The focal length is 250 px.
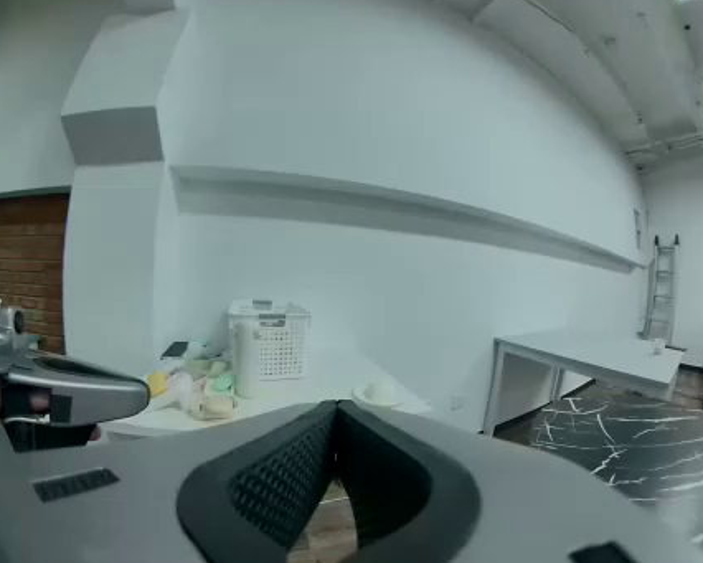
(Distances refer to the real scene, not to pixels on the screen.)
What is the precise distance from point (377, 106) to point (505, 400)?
1.99 metres

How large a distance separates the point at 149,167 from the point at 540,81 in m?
2.81

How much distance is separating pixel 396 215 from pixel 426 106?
58.9cm

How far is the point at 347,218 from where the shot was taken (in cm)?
112.4

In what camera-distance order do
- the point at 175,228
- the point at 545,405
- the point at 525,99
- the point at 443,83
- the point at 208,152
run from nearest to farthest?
1. the point at 208,152
2. the point at 175,228
3. the point at 443,83
4. the point at 525,99
5. the point at 545,405

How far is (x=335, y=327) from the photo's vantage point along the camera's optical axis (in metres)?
1.12

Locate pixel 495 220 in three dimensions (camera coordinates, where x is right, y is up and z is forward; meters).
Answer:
(0.891, 0.370, 1.399)

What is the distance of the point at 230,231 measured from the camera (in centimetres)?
96.1

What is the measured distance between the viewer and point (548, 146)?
4.804 ft

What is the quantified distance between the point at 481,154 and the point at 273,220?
3.785 ft

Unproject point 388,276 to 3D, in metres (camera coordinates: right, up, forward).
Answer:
(0.181, 0.023, 1.206)

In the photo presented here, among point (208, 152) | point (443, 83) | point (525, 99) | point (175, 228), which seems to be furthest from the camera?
point (525, 99)

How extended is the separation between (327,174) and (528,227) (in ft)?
4.50

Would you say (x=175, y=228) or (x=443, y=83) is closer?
(x=175, y=228)

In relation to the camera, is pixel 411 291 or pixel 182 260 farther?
pixel 411 291

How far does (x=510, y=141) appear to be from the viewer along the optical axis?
4.262 ft

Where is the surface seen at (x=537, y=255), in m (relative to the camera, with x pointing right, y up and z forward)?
(1.373, 0.186, 1.610)

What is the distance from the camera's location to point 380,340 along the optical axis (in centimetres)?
120.2

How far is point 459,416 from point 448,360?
418 mm

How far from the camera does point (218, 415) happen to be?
17.84 inches

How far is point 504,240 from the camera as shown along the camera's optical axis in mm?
1479

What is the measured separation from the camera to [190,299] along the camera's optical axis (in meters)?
0.92

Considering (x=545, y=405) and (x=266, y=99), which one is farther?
(x=545, y=405)
